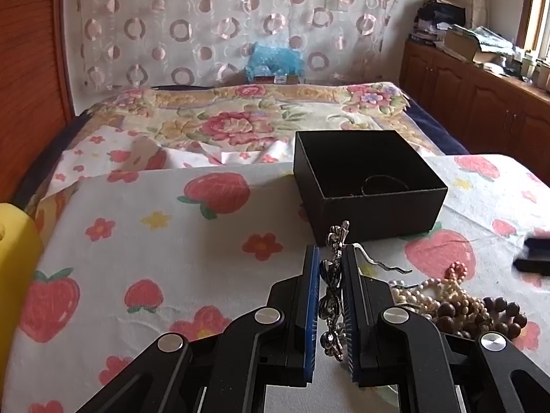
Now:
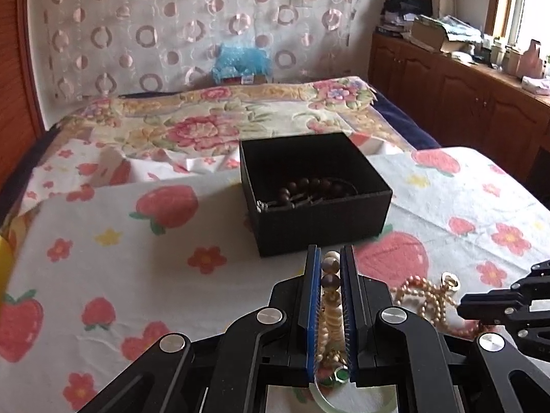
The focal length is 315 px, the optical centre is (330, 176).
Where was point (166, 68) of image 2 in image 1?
[199, 63]
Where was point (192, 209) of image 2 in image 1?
[244, 196]
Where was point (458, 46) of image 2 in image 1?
[490, 58]
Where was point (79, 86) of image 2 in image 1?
[110, 75]
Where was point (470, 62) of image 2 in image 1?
[501, 74]
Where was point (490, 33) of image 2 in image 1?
[521, 46]
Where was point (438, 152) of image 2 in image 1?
[478, 157]
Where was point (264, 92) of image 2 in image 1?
[298, 93]
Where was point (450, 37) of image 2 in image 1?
[482, 47]
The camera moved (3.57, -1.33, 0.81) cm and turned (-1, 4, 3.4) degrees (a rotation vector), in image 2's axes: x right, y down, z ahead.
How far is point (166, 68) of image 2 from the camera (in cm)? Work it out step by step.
Match in image 1: (199, 63)
Lens distortion: too large to triangulate
Depth by eye ≈ 178.8 cm
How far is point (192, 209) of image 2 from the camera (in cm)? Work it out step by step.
Match in image 1: (244, 196)
Lens distortion: too large to triangulate
Depth by eye ≈ 32.4 cm
